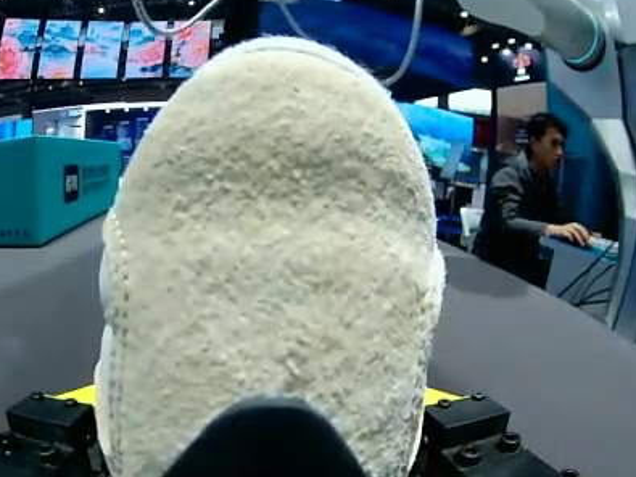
The point at [197, 398] has a depth from the camera of 5 cm.
In this photo, of the point at [358, 39] and the point at [458, 65], the more distant one is the point at [458, 65].
The depth of the point at [128, 94] is 426 cm.
Depth-wise, the point at [453, 252] exceeds the point at [137, 310] by 44 cm.
The estimated distance from the point at [237, 165] to the point at [197, 398] is 4 cm.
Relative to the camera, the point at [237, 165] sits at a depth of 6 cm.
Measured in 3D, the distance from the point at [137, 310] to the point at [458, 65] is 368 cm.
